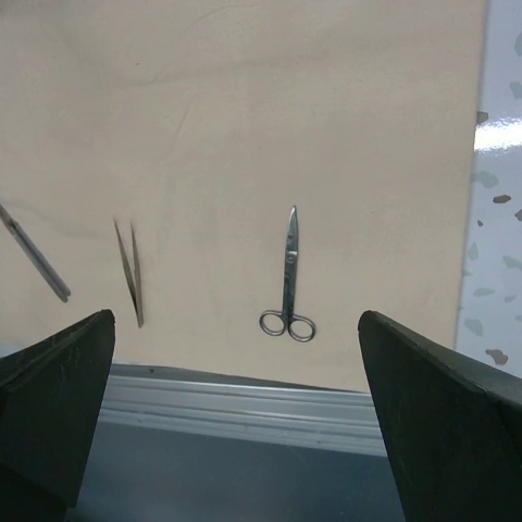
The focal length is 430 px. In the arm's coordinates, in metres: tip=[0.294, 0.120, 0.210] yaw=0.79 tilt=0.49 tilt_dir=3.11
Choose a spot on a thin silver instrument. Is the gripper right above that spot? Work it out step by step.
Thin silver instrument: pixel (56, 283)
Going straight down, the gripper lands at: (331, 164)
Offset right in the image ≈ -0.293 m
Offset up in the image ≈ -0.166 m
Image right, in the arm's axes = (cos(yaw), sin(yaw)) = (cos(0.79), sin(0.79)) = (0.704, 0.710)
Image up, in the arm's axes = (-sin(yaw), cos(yaw)) = (-0.710, 0.704)
Move = offset right × image right + offset up × image up = -0.293 × (0.704, 0.710) + (-0.166) × (-0.710, 0.704) = (-0.088, -0.325) m
Target = tip + move = (0.294, 0.120) + (-0.088, -0.325) = (0.206, -0.205) m
Length of the move = √((-0.088)² + (-0.325)²) = 0.337 m
Lined up (within 0.02 m)? 0.337 ≥ 0.02, so no
